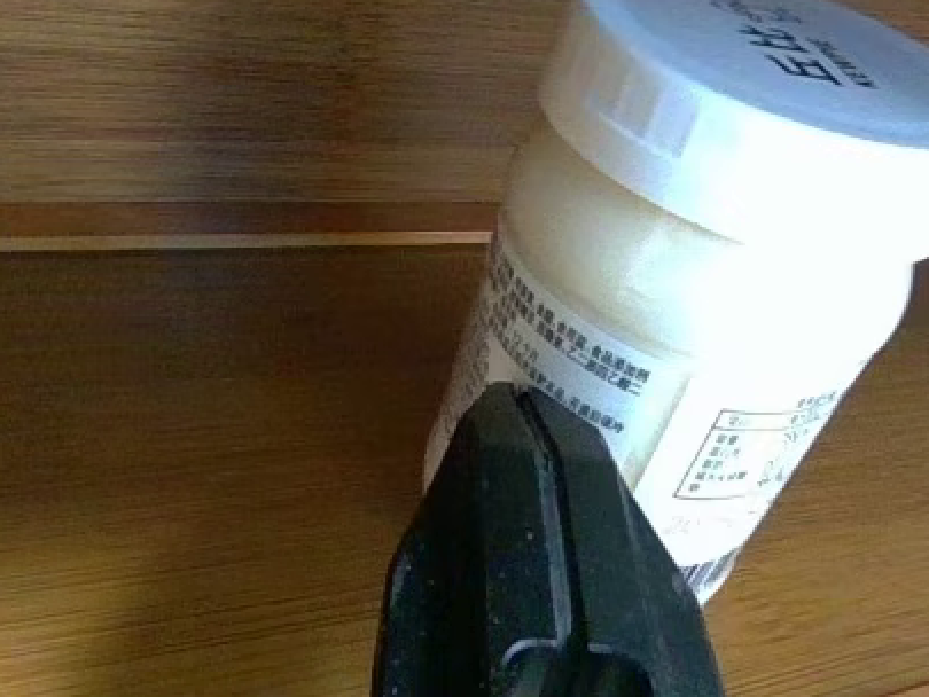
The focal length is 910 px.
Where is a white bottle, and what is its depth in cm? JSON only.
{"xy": [735, 179], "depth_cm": 10.8}
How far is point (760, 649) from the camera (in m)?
0.182
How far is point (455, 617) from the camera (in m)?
0.074
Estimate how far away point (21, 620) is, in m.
0.154
